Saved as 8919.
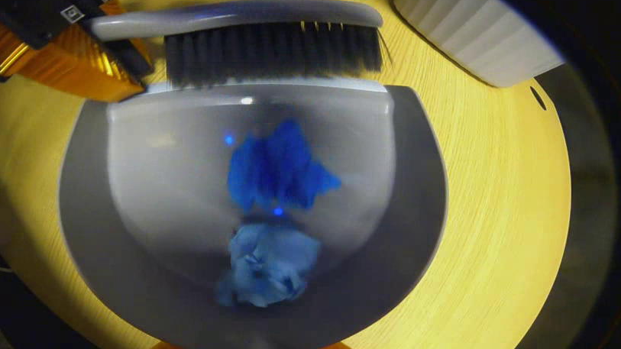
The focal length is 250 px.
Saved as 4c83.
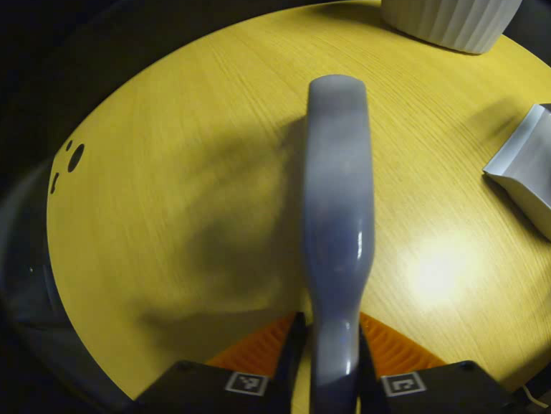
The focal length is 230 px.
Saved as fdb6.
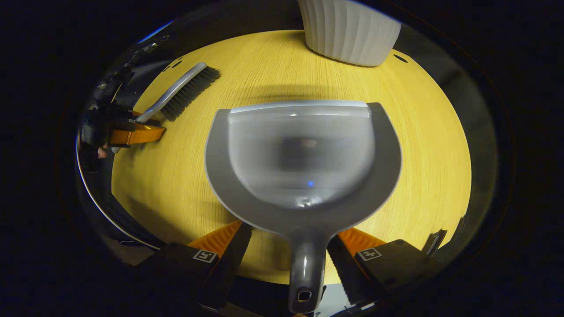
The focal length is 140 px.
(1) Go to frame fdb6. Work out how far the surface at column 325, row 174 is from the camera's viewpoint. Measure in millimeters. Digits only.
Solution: 152
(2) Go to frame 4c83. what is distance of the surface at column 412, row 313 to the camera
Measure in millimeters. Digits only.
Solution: 117
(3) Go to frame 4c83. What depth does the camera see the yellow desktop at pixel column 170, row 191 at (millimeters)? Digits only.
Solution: 171
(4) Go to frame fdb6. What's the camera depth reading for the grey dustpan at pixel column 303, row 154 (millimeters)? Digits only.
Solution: 159
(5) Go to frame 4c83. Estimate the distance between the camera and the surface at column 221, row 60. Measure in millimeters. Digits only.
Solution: 210
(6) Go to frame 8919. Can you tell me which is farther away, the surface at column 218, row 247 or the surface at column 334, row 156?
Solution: surface at column 334, row 156
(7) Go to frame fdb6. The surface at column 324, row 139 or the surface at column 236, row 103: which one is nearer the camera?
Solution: surface at column 324, row 139
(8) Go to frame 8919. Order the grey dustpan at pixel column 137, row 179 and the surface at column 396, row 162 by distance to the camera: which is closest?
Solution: grey dustpan at pixel column 137, row 179
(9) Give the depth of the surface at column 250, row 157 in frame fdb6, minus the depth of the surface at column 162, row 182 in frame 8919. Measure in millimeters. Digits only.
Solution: 35
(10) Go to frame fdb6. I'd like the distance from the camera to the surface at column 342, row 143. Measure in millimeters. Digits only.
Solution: 154
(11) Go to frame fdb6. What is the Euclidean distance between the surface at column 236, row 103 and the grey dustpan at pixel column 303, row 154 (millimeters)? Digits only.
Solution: 145
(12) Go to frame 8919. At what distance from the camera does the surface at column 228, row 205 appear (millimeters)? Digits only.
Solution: 138
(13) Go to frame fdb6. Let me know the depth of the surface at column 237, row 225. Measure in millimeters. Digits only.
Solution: 126
